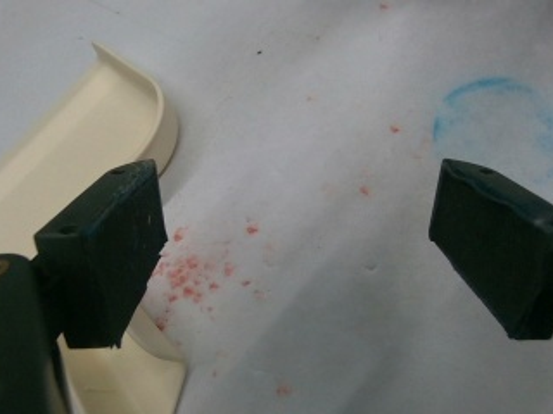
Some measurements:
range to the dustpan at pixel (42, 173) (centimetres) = 19.9
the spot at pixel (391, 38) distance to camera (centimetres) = 16.9
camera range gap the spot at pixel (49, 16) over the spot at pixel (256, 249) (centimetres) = 12.9
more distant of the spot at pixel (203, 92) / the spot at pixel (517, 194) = spot at pixel (203, 92)
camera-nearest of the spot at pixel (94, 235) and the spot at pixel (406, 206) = spot at pixel (94, 235)
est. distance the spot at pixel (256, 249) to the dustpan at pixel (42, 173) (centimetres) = 13.3
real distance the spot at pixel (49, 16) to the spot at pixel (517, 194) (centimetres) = 32.3
